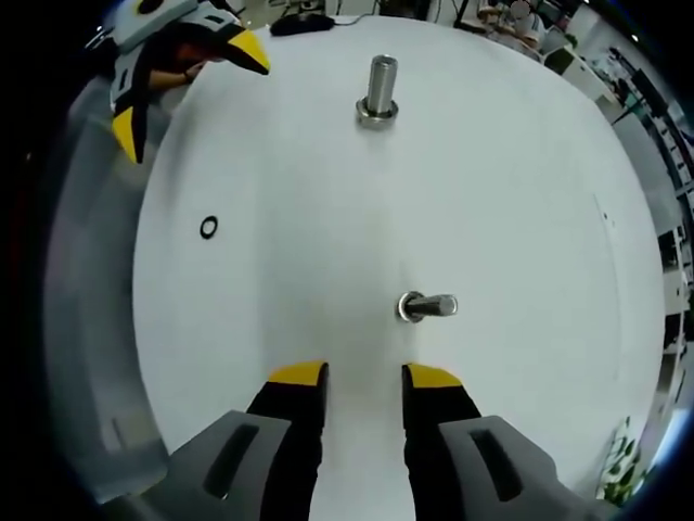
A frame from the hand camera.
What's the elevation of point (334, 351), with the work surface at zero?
0 mm

